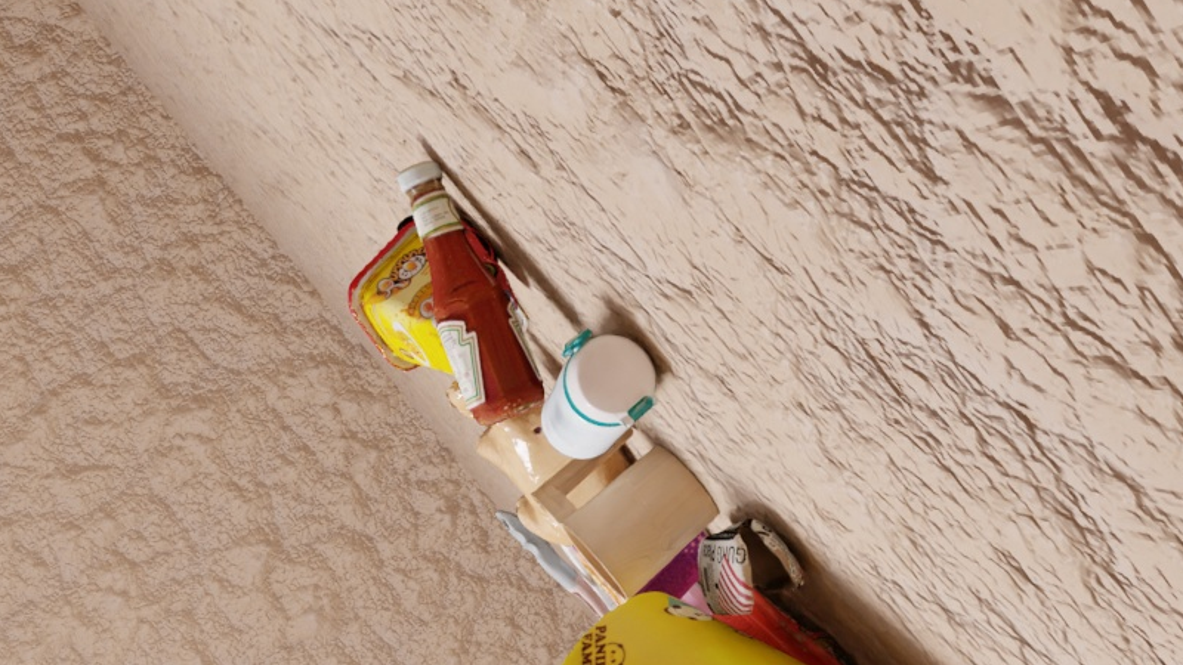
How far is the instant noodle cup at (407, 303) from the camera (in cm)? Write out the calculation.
Opposite edges: (376, 349), (491, 244)
Actual size parallel to the image plane: about 13.7 cm
Apparent size = sqrt((491 - 376)^2 + (349 - 244)^2) = 156 px
Focal length: about 1360 px
Depth = focal length * actual size / apparent size = 1360 * 13.7 / 156 = 119.4 cm
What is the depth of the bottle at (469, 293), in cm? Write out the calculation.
Opposite edges: (409, 167), (511, 418)
Actual size parallel to the image plane: about 20.8 cm
Apparent size = sqrt((511 - 409)^2 + (418 - 167)^2) = 271 px
Depth = focal length * actual size / apparent size = 1360 * 20.8 / 271 = 104.4 cm
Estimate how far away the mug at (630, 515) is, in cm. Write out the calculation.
Opposite edges: (563, 557), (675, 456)
Actual size parallel to the image plane: about 12.4 cm
Apparent size = sqrt((675 - 563)^2 + (557 - 456)^2) = 151 px
Depth = focal length * actual size / apparent size = 1360 * 12.4 / 151 = 111.7 cm
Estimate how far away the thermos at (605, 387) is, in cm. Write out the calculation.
Opposite edges: (587, 330), (587, 460)
Actual size parallel to the image plane: about 9.6 cm
Apparent size = 460 - 330 = 130 px
Depth = focal length * actual size / apparent size = 1360 * 9.6 / 130 = 100.4 cm
